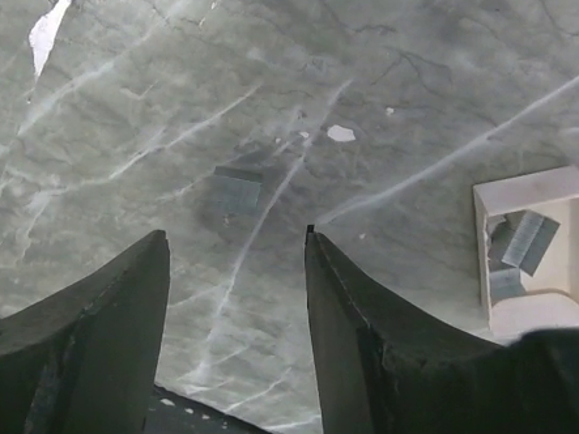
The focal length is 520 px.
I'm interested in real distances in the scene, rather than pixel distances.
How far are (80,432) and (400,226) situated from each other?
11.9 centimetres

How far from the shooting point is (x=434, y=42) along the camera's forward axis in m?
0.136

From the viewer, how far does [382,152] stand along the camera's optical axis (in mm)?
155

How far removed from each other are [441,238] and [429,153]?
0.106ft

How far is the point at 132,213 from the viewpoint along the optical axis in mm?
167

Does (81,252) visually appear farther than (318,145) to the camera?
Yes

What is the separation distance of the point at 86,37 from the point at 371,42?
7.8cm

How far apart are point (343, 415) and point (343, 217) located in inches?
3.36

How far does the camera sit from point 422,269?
0.180 m

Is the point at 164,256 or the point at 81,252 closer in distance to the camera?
the point at 164,256

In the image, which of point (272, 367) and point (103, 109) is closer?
point (103, 109)

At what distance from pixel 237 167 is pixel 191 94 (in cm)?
2.7

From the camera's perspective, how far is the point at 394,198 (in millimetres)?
164

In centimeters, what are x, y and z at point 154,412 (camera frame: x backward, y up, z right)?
(-22.4, -8.4, -5.8)

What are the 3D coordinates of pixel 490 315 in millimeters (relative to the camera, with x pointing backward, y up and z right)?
(-183, -33, 68)

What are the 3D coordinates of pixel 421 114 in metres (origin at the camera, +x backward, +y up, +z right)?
(-0.148, 0.029, 0.038)

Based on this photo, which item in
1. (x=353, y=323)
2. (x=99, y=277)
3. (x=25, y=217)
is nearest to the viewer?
(x=353, y=323)

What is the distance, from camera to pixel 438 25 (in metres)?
0.134

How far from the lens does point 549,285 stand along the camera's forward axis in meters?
0.183

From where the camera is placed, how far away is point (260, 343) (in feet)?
0.660

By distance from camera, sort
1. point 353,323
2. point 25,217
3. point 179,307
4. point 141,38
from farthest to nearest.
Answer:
point 179,307 > point 25,217 > point 141,38 > point 353,323

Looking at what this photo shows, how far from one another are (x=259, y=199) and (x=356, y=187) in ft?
0.100

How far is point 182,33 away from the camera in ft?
0.440
